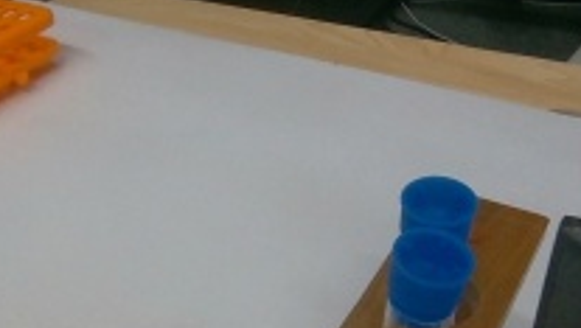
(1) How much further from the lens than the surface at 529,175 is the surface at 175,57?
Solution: 143 mm
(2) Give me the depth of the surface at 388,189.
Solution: 346 mm
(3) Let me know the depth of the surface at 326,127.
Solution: 398 mm
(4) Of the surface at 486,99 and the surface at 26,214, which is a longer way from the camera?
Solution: the surface at 486,99
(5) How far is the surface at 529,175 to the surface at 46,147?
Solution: 296 mm
